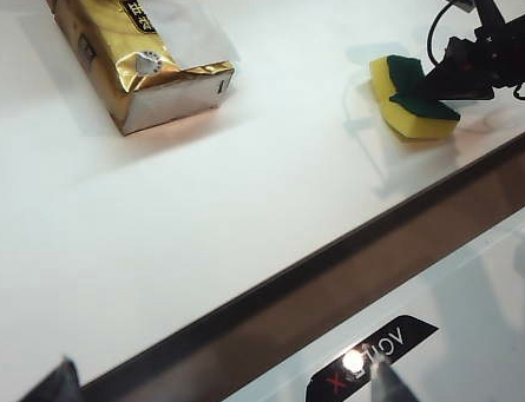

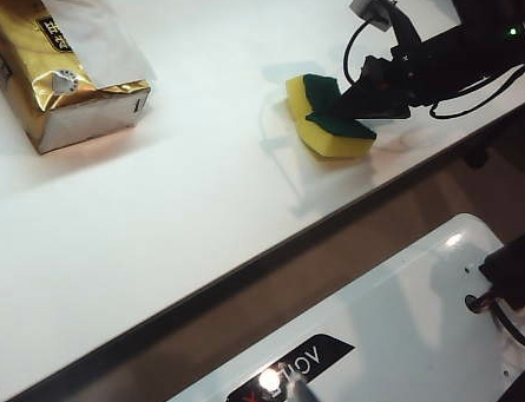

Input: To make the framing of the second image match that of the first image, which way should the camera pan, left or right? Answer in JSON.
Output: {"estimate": "left"}
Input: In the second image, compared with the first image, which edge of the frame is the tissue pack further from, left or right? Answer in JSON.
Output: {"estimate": "right"}
